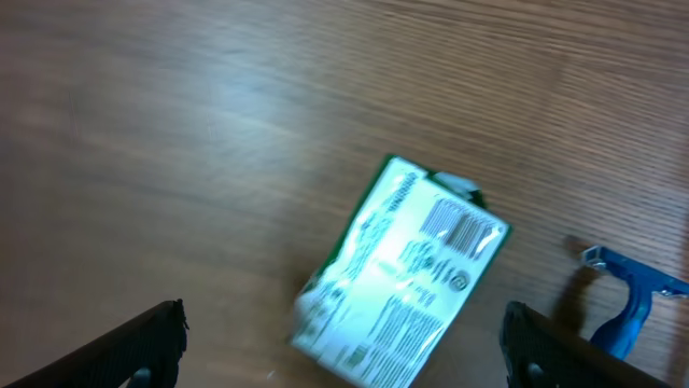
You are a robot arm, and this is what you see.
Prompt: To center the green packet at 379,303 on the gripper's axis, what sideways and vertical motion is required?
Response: Right by 1.4 centimetres and down by 2.7 centimetres

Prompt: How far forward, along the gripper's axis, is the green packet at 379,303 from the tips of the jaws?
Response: About 3.4 centimetres

